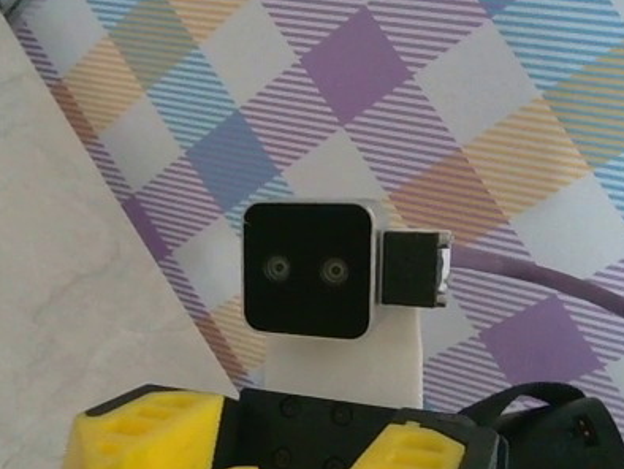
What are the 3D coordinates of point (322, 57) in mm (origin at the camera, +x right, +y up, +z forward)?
(10, 188, 680)

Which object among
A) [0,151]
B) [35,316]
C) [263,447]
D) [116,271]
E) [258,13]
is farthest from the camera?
[258,13]

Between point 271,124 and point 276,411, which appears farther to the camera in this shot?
point 271,124

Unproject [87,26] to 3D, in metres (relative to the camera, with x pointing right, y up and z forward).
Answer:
(-0.277, 0.257, 0.758)

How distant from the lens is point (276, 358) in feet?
0.641

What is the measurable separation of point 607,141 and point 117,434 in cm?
59.4

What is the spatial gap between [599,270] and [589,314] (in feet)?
0.150

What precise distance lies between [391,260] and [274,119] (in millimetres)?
545

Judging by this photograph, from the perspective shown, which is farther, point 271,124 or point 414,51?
point 271,124

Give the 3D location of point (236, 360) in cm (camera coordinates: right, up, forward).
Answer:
(-9.4, -15.7, 76.3)

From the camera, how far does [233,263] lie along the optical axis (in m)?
0.746

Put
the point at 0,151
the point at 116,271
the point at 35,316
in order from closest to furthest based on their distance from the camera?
the point at 35,316 < the point at 0,151 < the point at 116,271

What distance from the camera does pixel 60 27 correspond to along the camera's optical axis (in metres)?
0.769

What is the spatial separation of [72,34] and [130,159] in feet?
0.568

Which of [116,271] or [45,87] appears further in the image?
[45,87]

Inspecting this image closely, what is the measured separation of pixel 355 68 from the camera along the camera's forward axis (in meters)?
0.672

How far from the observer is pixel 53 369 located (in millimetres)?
493

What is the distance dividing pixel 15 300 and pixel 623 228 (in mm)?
562

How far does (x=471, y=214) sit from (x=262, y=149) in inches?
9.45

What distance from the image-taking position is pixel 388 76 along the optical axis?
66.4 cm

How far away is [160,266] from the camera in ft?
2.545

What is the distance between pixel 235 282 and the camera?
2.456ft

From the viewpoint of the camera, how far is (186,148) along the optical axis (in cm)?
74.3
